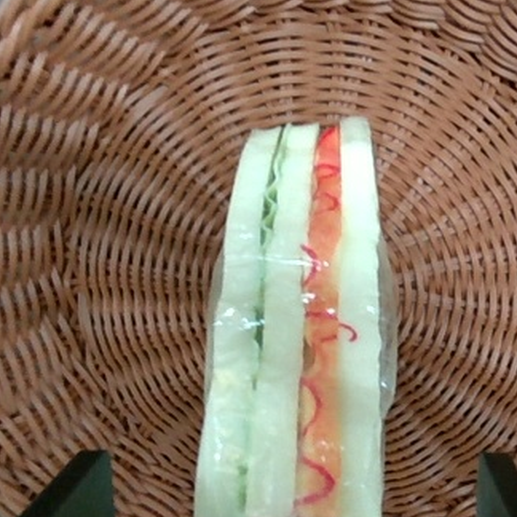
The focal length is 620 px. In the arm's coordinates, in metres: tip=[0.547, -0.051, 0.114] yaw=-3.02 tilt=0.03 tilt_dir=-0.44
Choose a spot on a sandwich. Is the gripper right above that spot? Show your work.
Sandwich: pixel (294, 383)
Where the gripper would land: (299, 461)
Error right in the picture ≈ -0.002 m
Error up in the picture ≈ 0.017 m
Picture right, in the arm's axes = (cos(yaw), sin(yaw)) = (cos(-3.02), sin(-3.02)) = (-0.993, -0.121)
Picture up, in the arm's axes = (-sin(yaw), cos(yaw)) = (0.121, -0.993)
Move = error right * picture right + error up * picture up = -0.002 * (-0.993, -0.121) + 0.017 * (0.121, -0.993) = (0.004, -0.017) m
Target = tip + move = (0.547, -0.051) + (0.004, -0.017) = (0.551, -0.068) m
Length of the move = sqrt(0.004^2 + (-0.017)^2) = 0.017 m
Lined up (within 0.02 m)? 0.017 < 0.02, so yes
